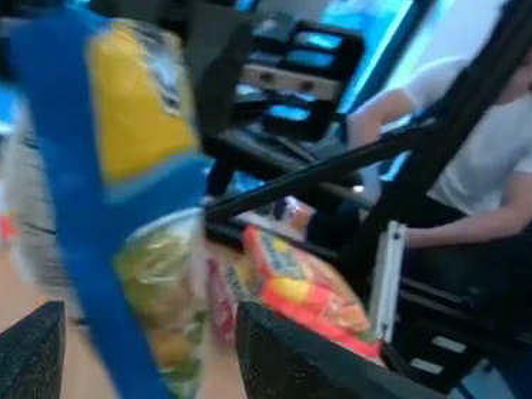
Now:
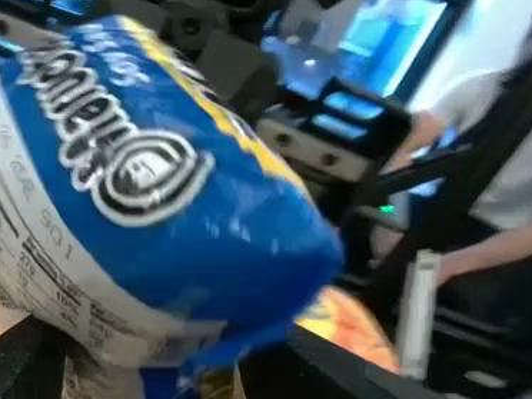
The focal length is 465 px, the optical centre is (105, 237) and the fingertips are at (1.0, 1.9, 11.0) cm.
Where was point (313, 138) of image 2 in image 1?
[290, 71]
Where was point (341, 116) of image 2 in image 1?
[310, 49]
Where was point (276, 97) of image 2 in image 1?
[254, 46]
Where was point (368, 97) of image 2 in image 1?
[330, 31]
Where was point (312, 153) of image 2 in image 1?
[292, 84]
